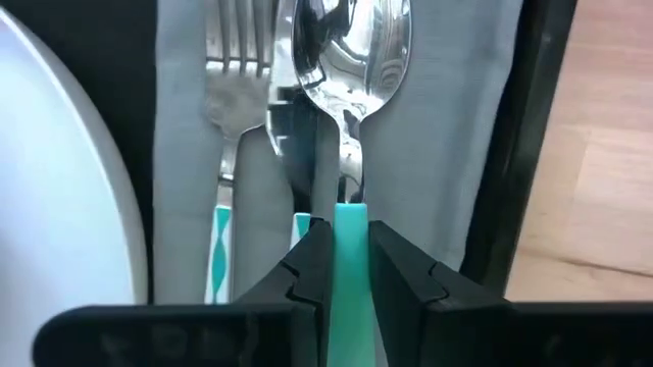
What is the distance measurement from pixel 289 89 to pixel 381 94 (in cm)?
2.9

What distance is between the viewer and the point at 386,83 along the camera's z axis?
0.345ft

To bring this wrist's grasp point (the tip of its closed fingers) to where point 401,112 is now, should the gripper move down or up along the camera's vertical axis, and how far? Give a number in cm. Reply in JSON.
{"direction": "up", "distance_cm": 4.1}

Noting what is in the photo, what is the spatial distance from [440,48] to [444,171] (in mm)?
39

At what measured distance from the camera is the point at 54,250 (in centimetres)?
13.0

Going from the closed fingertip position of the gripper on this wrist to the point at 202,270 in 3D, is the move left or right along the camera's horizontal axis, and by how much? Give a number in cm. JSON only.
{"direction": "left", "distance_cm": 5.4}

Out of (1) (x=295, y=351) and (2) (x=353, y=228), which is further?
(2) (x=353, y=228)

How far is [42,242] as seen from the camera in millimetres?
130

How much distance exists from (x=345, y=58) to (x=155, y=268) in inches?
3.87

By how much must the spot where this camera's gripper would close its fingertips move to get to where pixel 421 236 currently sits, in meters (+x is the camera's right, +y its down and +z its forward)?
(0.022, 0.000, 0.002)

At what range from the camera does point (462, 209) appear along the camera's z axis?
11.2 cm

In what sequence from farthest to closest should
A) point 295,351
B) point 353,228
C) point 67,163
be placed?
point 67,163
point 353,228
point 295,351

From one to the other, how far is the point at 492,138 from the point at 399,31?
0.046 m

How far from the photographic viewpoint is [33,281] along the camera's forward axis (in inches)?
5.39

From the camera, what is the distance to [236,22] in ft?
0.338

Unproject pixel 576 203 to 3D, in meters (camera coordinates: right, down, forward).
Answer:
(0.091, 0.008, 0.119)

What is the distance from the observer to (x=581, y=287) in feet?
0.406

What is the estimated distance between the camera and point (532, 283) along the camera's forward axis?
0.413ft

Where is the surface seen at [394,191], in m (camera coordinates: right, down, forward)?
(0.023, 0.003, 0.110)

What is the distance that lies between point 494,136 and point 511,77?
0.064 ft

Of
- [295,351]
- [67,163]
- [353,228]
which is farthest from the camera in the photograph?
[67,163]

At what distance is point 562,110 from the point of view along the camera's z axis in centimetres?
11.3

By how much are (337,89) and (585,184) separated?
0.310ft

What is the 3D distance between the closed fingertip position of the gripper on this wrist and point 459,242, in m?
0.036

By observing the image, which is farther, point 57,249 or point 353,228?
point 57,249

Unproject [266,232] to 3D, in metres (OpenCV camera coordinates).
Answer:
(-0.019, 0.017, 0.112)
